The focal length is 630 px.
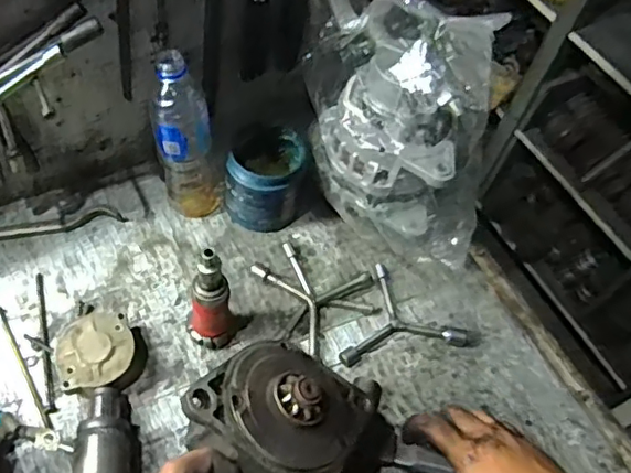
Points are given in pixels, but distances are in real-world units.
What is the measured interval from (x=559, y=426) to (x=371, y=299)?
0.231m

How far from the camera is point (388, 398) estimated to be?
673 mm

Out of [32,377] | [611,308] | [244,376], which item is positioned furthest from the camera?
[611,308]

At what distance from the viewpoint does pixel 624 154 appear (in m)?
1.480

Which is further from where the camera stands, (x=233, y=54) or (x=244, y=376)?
(x=233, y=54)

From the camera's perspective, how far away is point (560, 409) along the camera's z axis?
700mm

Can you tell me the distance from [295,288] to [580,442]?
1.089 ft

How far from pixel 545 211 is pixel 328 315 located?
1188mm

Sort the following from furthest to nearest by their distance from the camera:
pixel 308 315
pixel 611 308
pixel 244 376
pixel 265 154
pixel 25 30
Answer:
pixel 611 308 > pixel 265 154 > pixel 308 315 > pixel 25 30 > pixel 244 376

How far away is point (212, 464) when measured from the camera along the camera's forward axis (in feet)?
1.402

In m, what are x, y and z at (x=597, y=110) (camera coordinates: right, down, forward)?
(0.677, -0.305, 1.623)

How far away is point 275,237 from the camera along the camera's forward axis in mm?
769

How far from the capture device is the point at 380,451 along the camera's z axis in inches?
24.31

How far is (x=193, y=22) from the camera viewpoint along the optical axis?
2.106 feet

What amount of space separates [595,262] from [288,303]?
1.164 metres

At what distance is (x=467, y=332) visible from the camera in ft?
2.369

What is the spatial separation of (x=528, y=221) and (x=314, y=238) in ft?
3.845

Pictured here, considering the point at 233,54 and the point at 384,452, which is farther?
the point at 233,54

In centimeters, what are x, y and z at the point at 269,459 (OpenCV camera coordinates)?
(-3.2, 15.5, 43.6)

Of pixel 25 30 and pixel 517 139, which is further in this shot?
pixel 517 139

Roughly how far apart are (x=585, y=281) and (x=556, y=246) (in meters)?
0.116

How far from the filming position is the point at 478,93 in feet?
1.916

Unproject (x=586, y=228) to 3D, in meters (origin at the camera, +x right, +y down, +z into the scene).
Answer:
(0.659, -0.018, 1.636)
